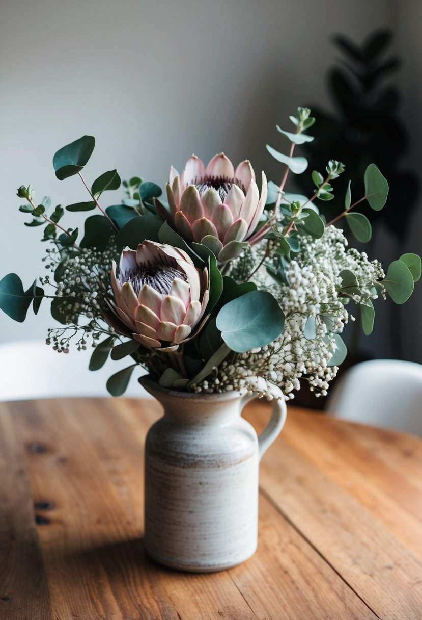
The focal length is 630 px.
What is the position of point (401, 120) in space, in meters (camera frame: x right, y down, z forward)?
(0.91, -0.91, 3.02)

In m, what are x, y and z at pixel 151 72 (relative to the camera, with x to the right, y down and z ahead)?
(-0.27, -1.07, 2.84)

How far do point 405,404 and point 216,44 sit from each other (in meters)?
2.12

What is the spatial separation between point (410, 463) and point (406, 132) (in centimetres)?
216

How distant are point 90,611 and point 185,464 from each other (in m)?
0.19

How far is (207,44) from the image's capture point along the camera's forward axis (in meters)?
2.89

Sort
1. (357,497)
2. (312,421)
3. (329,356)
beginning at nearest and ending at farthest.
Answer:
(329,356) < (357,497) < (312,421)

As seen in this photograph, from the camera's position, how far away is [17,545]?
824 millimetres

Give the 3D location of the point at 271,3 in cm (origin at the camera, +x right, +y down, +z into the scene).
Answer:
(28, -142, 293)

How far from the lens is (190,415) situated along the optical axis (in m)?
0.73

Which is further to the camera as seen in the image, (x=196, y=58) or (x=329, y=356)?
(x=196, y=58)

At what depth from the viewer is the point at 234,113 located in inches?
116

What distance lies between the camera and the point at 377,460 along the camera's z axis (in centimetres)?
112

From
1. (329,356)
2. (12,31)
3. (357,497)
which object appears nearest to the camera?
(329,356)

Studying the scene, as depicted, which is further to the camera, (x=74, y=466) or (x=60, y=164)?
(x=74, y=466)

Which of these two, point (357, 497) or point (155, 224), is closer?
point (155, 224)

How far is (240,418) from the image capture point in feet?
2.56

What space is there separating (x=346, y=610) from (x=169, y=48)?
2.64m

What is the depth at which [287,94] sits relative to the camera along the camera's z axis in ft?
9.84

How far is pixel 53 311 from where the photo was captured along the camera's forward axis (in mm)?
736

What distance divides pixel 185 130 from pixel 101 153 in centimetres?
41

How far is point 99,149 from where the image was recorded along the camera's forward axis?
2834 mm

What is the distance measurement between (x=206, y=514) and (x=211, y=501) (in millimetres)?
16
